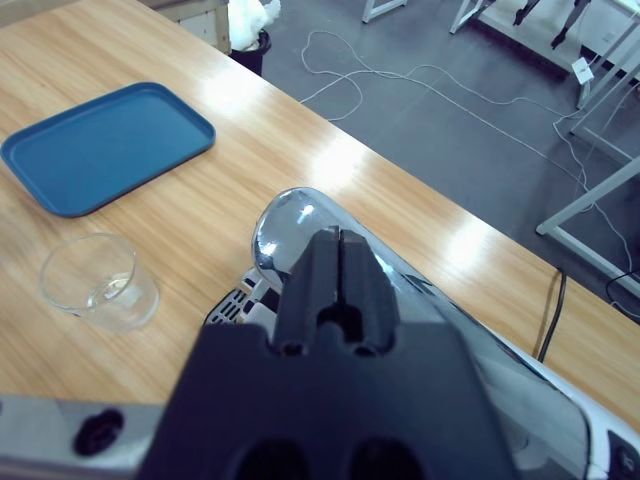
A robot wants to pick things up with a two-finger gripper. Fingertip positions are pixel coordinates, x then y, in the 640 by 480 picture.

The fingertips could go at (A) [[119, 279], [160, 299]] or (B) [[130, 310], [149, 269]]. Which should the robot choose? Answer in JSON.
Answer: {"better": "A", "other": "too_narrow"}

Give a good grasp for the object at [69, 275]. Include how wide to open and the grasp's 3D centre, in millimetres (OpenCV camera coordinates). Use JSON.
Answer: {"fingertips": [[70, 322], [149, 261]], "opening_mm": 90, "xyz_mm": [-224, 37, 306]}

